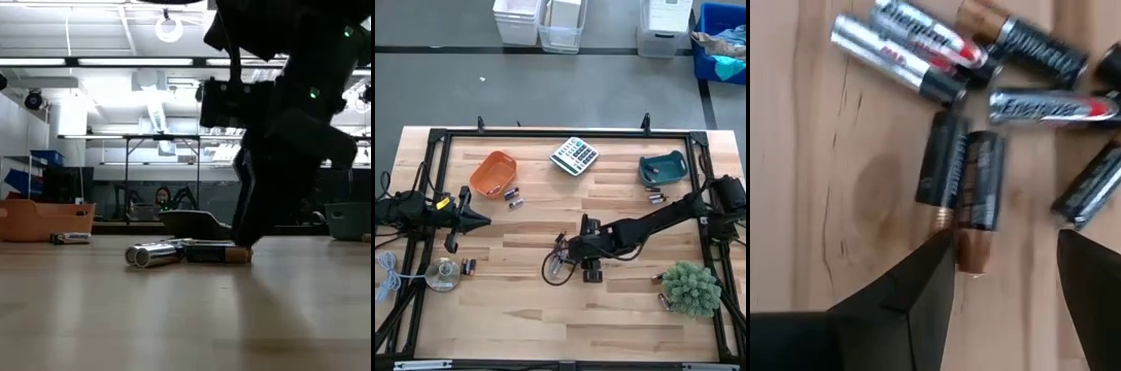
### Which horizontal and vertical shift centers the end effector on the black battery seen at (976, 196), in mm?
12 millimeters to the left / 13 millimeters up

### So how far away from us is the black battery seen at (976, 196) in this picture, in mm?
approx. 112 millimeters

